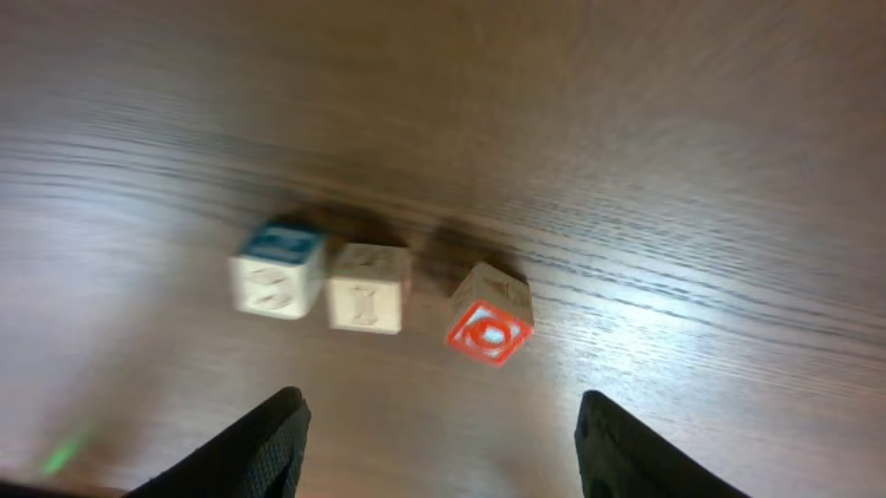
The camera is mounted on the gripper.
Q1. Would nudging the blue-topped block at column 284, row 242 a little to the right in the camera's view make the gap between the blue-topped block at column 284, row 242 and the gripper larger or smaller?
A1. smaller

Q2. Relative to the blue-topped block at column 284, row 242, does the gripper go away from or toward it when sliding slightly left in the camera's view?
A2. toward

